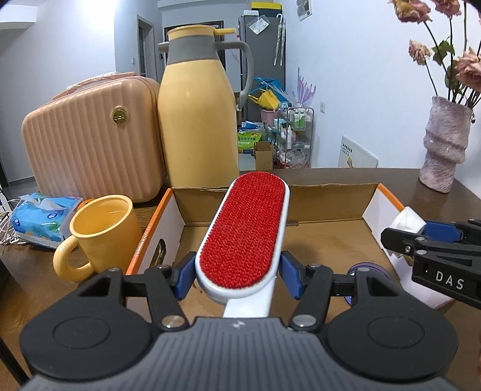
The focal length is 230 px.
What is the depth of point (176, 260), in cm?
28.7
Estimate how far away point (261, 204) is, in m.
0.171
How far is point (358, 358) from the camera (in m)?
0.040
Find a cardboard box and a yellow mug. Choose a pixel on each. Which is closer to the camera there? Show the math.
Cardboard box: pixel (263, 149), depth ≈ 206.8 cm
Yellow mug: pixel (116, 232), depth ≈ 23.5 cm
Comparison: 23.5 < 206.8
Closer: yellow mug
